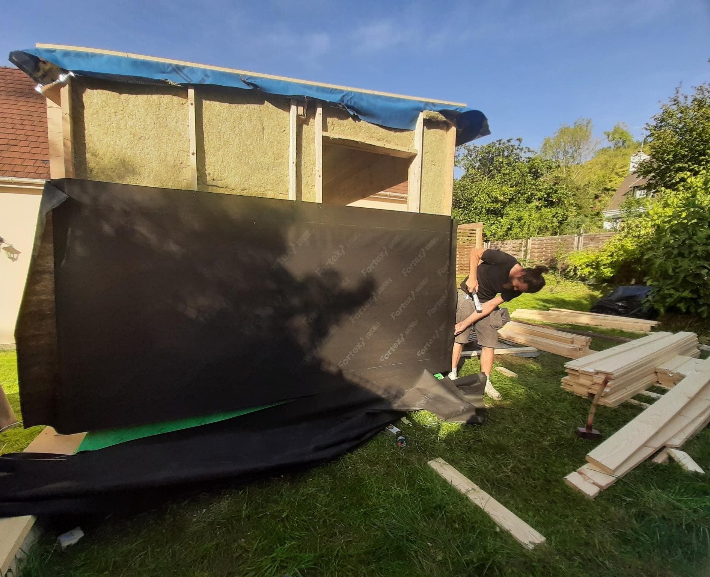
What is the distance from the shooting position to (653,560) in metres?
1.66

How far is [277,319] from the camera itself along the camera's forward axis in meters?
2.69

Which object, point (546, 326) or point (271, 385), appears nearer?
point (271, 385)

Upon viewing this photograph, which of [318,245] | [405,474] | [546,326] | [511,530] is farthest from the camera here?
[546,326]

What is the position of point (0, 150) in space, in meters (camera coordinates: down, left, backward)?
(-2.85, 7.30, -6.48)

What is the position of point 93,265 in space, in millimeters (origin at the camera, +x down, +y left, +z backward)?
(-159, 1778, -2141)

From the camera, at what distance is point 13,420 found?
272cm

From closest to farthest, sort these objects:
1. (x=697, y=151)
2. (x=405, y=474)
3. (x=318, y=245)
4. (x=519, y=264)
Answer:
(x=405, y=474) < (x=318, y=245) < (x=519, y=264) < (x=697, y=151)

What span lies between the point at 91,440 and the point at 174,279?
50.0 inches

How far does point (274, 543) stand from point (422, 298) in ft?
8.05

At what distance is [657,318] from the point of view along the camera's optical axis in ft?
21.6

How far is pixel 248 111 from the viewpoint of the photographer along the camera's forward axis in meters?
2.83

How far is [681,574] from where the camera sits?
1576mm

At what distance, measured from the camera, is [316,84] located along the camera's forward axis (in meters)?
2.88

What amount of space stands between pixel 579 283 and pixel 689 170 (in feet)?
15.5

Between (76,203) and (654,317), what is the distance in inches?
372

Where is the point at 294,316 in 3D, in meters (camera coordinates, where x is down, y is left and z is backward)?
(0.24, 0.53, -2.75)

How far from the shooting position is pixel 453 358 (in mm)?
3973

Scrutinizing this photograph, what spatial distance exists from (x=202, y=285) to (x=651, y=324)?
793cm

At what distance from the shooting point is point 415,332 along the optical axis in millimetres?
3451

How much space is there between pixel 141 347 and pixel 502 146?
83.0 feet

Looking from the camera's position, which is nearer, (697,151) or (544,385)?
(544,385)
